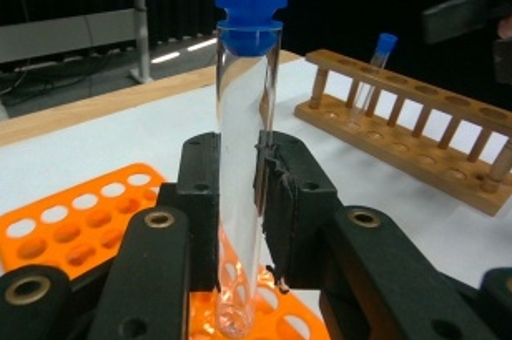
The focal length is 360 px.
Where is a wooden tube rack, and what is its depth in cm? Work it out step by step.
Position in the image: (474, 179)
Edge pixels: (405, 169), (434, 86)
Span in the image = √((434 - 405)² + (169 - 86)²) = 88 px
Physical span ≈ 8.9 cm
Depth = focal length · physical span / span in the image = 360 · 8.9 / 88 = 36.4 cm
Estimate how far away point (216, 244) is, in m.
0.08
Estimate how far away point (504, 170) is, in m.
0.33
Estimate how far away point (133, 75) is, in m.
2.05
